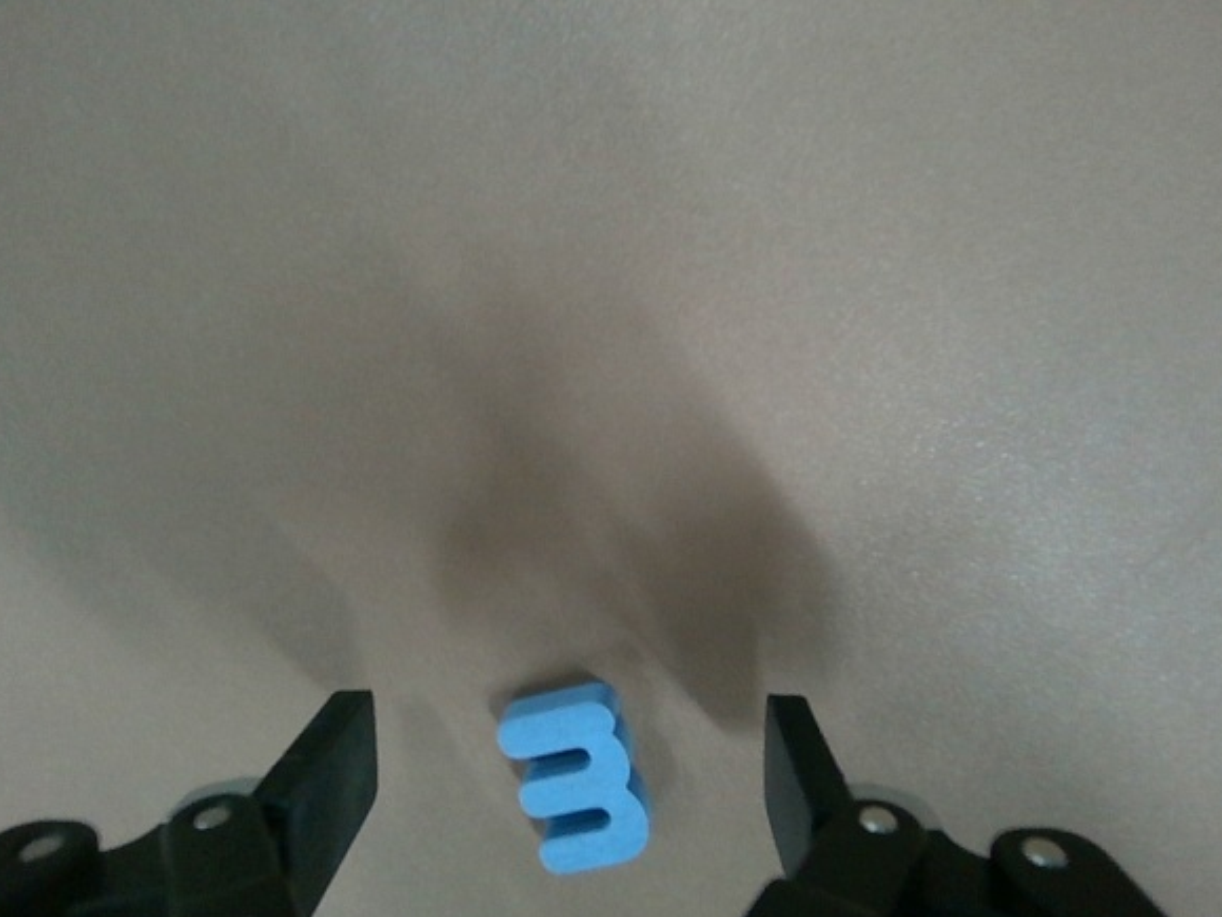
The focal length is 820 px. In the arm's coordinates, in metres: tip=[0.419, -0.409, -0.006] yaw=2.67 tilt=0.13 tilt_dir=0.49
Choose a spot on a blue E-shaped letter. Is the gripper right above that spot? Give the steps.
Blue E-shaped letter: at (574, 776)
Going straight down, the gripper lands at: (568, 754)
Gap right in the picture ~ 0.002 m
Gap up in the picture ~ -0.001 m
Picture right, in the arm's axes = (cos(yaw), sin(yaw)) = (cos(2.67), sin(2.67)) = (-0.891, 0.454)
Picture up, in the arm's axes = (-sin(yaw), cos(yaw)) = (-0.454, -0.891)
Move = gap right * picture right + gap up * picture up = 0.002 * (-0.891, 0.454) + (-0.001) * (-0.454, -0.891) = (-0.001, 0.002) m
New position = tip + move = (0.419, -0.409) + (-0.001, 0.002) = (0.418, -0.407) m
Length of the move = sqrt((-0.001)**2 + 0.002**2) = 0.002 m
Lined up (within 0.02 m)? 0.002 < 0.02, so yes
